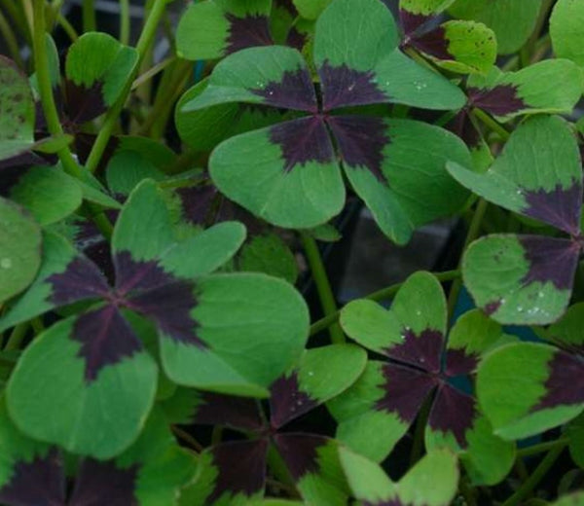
The plant stalk at (467,241) lies at roughly 0.330 metres from the camera.
For the green leaflet at (240,336), the width is 0.024 metres.
In the real scene, the plant stalk at (467,241) and the green stem at (379,296) are separated by 0.028 metres, point to point.
